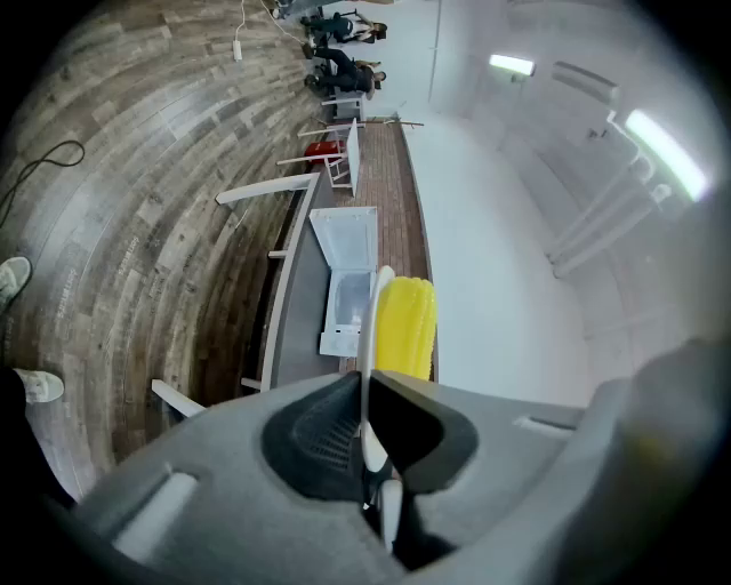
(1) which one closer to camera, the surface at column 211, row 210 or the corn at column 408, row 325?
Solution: the corn at column 408, row 325
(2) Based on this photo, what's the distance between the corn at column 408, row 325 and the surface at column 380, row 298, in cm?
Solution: 3.0 cm
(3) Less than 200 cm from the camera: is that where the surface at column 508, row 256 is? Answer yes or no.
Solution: yes
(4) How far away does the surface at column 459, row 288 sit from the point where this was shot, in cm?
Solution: 117.1 cm
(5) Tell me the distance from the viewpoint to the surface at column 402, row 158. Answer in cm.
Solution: 200.8 cm
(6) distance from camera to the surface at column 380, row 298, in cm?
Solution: 13.6 cm
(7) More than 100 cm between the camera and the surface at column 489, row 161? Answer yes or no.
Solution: yes
